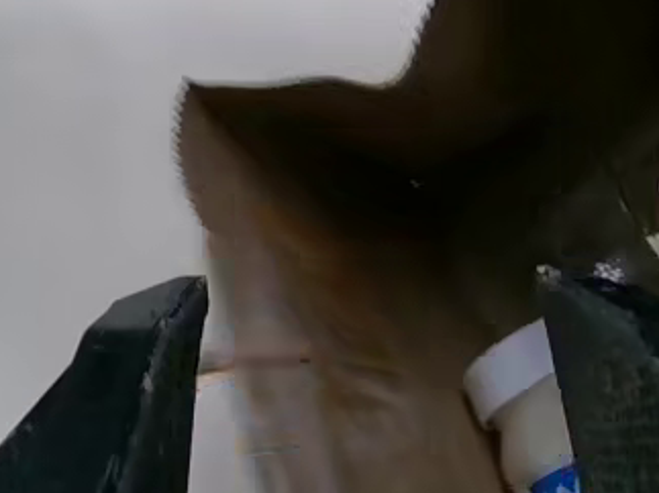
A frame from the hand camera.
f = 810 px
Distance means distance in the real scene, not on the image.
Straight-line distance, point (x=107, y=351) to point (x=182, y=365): 1 centimeter.
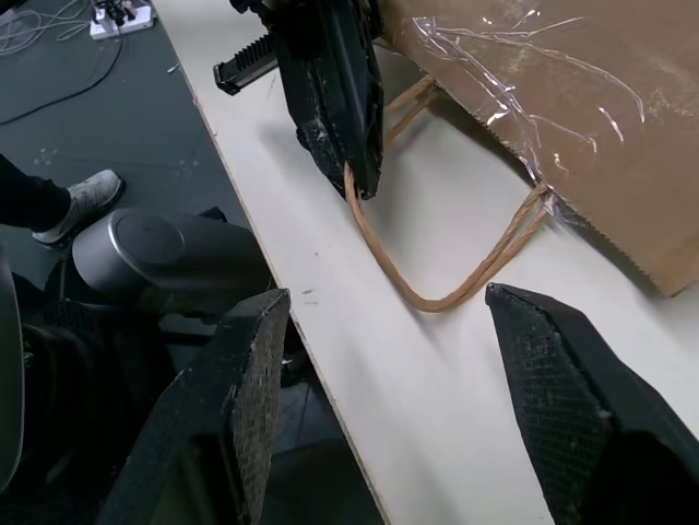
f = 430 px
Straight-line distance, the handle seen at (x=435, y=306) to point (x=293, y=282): 6 centimeters.
